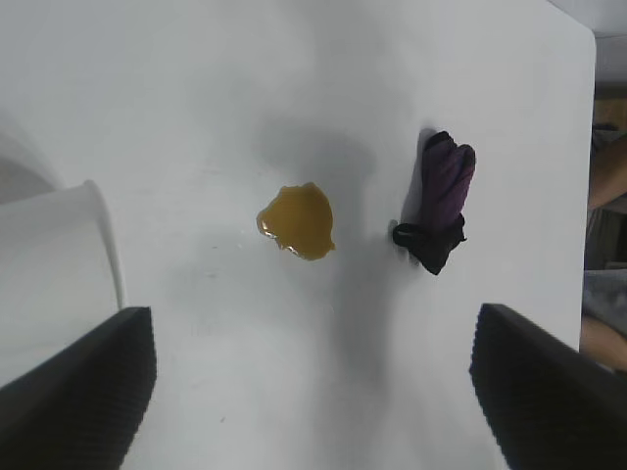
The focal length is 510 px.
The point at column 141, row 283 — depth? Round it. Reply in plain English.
The camera sees the point at column 141, row 283 at a depth of 28 cm.
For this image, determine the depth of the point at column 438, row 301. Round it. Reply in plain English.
From the viewpoint of this photo, the point at column 438, row 301 is 45 cm away.
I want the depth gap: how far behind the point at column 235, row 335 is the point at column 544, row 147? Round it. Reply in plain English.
The point at column 544, row 147 is more remote from the camera than the point at column 235, row 335 by 24 cm.
